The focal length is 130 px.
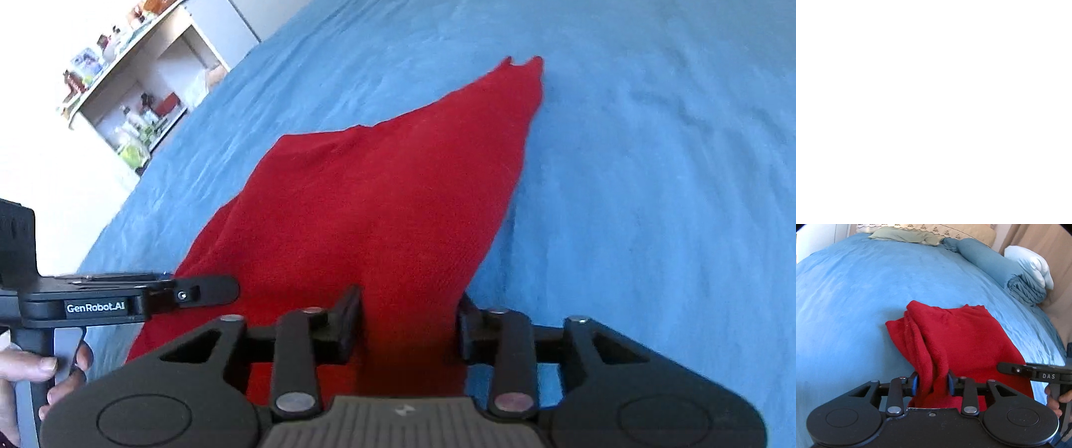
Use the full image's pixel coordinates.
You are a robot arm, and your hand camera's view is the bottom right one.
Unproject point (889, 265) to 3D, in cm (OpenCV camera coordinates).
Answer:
(-15.3, -27.6, 37.2)

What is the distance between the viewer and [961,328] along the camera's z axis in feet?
0.713

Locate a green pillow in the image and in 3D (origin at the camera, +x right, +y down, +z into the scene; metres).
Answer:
(906, 236), at (-0.242, -0.966, 0.831)

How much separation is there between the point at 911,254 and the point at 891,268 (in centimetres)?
29.5

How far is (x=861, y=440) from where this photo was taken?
0.115 feet

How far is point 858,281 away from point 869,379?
0.867 ft

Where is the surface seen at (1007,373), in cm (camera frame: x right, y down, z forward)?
(11.5, 4.7, 17.0)

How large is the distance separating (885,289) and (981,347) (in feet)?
0.793

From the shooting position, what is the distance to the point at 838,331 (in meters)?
0.159

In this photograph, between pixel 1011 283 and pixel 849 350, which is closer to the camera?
pixel 849 350

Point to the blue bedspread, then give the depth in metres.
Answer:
(847, 292), 0.219 metres

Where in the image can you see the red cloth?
(956, 341)

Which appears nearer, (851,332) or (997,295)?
(851,332)

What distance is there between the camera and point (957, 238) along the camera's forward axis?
1184mm

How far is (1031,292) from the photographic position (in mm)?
619

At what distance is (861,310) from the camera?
20.0 centimetres

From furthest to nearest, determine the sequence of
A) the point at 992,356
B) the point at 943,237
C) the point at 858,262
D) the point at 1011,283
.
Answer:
the point at 943,237 → the point at 1011,283 → the point at 858,262 → the point at 992,356

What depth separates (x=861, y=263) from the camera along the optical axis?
1.106 ft

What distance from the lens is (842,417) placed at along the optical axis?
0.146 ft

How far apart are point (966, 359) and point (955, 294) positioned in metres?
0.233
